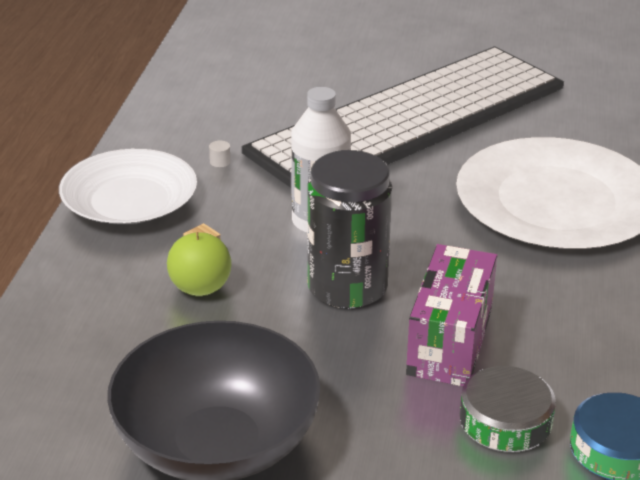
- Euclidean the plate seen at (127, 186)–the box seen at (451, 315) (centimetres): 48
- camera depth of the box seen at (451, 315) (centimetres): 118
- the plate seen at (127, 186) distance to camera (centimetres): 149
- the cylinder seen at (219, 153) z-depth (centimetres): 152
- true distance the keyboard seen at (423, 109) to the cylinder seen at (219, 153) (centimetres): 28
